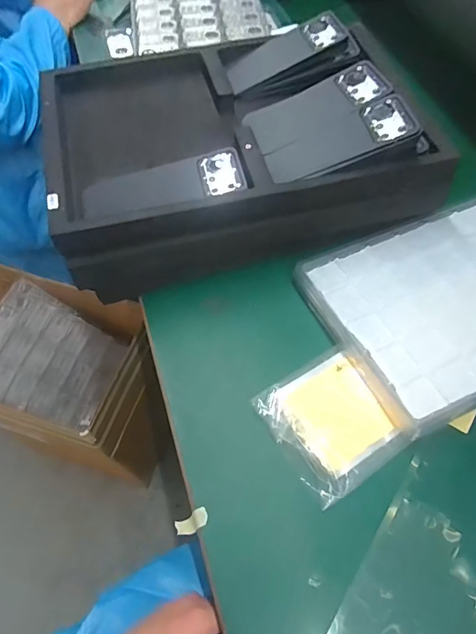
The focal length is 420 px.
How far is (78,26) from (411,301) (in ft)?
2.698

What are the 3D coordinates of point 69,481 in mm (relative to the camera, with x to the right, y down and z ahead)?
(-445, 440, 1086)

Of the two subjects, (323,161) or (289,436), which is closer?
(289,436)

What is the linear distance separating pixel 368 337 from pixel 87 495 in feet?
3.107

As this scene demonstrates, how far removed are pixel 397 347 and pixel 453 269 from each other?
129 millimetres

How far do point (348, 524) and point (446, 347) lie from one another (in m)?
0.199

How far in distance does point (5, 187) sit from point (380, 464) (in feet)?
2.910

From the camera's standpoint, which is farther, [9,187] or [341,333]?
[9,187]

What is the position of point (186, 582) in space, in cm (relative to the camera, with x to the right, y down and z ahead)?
(-5.5, 28.8, 42.6)

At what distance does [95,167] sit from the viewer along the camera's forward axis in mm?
504

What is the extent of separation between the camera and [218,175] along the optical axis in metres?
0.469

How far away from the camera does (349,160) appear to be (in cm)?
44.8

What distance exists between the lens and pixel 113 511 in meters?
1.054

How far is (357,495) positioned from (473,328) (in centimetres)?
21.1

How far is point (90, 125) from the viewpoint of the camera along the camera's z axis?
54.1cm

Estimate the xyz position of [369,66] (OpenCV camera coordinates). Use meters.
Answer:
(0.152, -0.282, 0.514)

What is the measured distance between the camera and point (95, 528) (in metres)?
1.036

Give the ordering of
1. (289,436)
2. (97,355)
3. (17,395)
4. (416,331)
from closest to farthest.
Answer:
(289,436), (416,331), (17,395), (97,355)

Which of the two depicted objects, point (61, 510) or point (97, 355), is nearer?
point (97, 355)

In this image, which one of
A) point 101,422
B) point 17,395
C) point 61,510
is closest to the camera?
point 101,422

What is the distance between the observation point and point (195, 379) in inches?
17.26

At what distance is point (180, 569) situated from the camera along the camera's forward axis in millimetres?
448

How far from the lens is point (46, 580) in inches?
38.38
